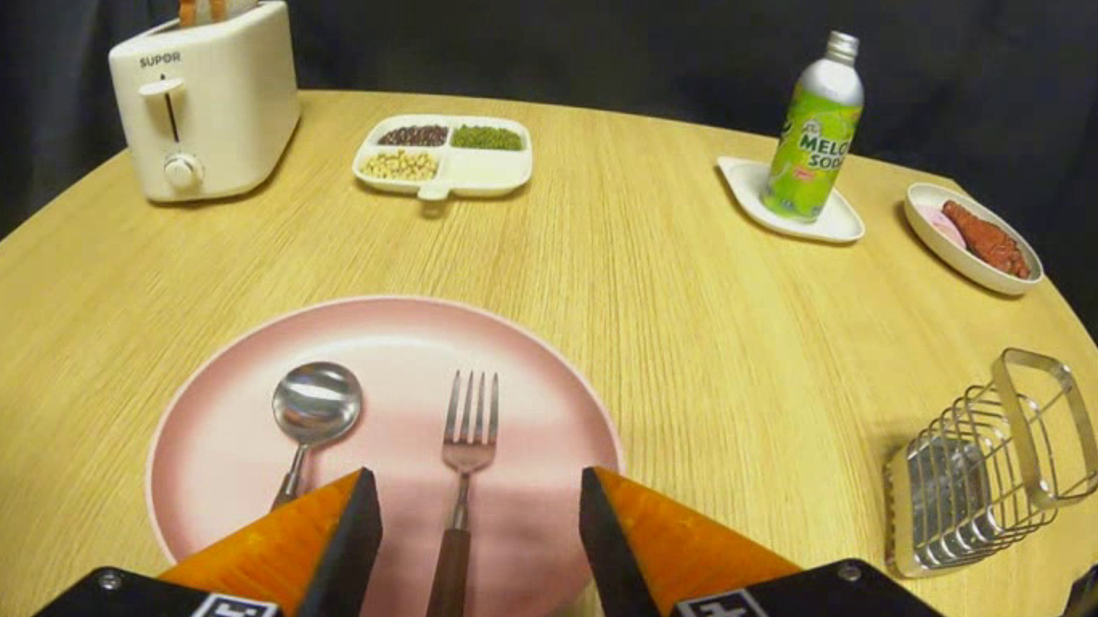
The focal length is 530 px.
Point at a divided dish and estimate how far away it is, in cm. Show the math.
Location: (446, 155)
Opposite edges: (354, 158), (532, 158)
Apparent span = 532 - 354 = 178 px
Physical span ≈ 16.6 cm
Distance from the camera = focal length * physical span / apparent span = 530 * 16.6 / 178 = 49.4 cm
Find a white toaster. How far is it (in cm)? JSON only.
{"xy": [206, 100], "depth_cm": 35.6}
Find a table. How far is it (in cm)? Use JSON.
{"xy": [661, 277], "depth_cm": 36.1}
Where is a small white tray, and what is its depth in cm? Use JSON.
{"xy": [841, 225], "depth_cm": 41.9}
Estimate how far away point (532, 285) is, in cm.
34.8
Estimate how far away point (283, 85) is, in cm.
47.9
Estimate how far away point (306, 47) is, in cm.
77.2
